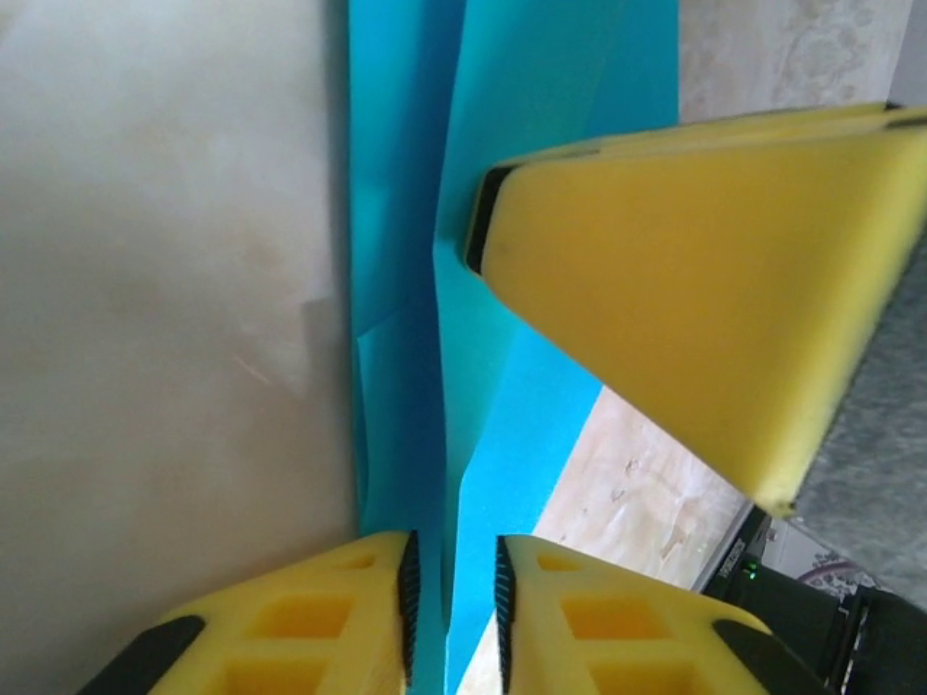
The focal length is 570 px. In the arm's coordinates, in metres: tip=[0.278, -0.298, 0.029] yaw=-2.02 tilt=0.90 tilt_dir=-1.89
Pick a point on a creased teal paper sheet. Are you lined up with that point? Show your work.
Creased teal paper sheet: pixel (552, 71)
Spot straight below the gripper: (431, 545)
Gap right in the image ~ 0.033 m
Gap up in the image ~ 0.076 m
Image right, in the arm's axes = (cos(yaw), sin(yaw)) = (cos(-2.02), sin(-2.02)) = (-0.434, -0.901)
Image up, in the arm's axes = (-sin(yaw), cos(yaw)) = (0.901, -0.434)
Move = gap right * image right + gap up * image up = 0.033 * (-0.434, -0.901) + 0.076 * (0.901, -0.434) = (0.054, -0.063) m
Goal = tip + move = (0.278, -0.298) + (0.054, -0.063) = (0.332, -0.361) m
Distance to move = sqrt(0.054**2 + (-0.063)**2) = 0.083 m
Lined up (within 0.02 m)? 0.083 >= 0.02, so no
